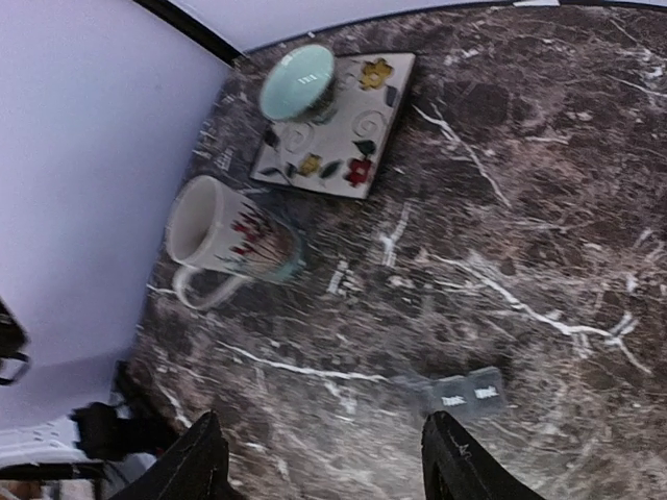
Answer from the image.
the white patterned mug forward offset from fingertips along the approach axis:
23.4 centimeters.
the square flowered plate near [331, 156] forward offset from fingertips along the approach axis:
37.3 centimeters.
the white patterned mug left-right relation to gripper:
Left.
